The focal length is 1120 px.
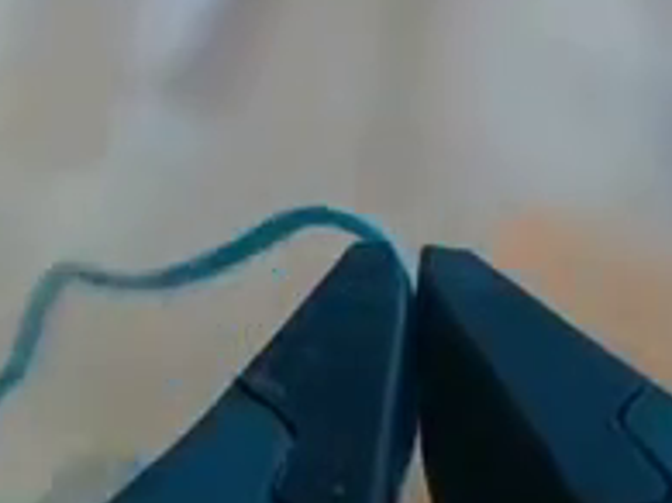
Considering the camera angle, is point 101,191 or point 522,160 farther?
point 522,160

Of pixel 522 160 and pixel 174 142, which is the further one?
pixel 522 160

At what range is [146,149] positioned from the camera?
371 mm

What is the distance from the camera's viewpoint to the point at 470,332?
88 millimetres

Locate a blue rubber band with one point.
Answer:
(112, 280)

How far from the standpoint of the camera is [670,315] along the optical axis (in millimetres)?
431

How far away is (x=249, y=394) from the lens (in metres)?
0.076

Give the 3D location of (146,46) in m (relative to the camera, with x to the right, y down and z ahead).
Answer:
(-0.068, -0.074, 0.396)

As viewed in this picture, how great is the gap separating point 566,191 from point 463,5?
3.98 inches

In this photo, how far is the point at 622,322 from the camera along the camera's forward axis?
41.7cm

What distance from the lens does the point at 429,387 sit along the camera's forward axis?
0.097m

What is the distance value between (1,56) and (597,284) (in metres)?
0.229

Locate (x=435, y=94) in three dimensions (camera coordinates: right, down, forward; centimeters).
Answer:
(4.0, -6.4, 45.0)

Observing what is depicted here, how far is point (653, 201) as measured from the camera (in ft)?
1.551

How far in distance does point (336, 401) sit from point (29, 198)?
28.4 cm

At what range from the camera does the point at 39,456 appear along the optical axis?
0.987 feet

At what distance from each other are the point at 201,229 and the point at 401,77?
4.94 inches
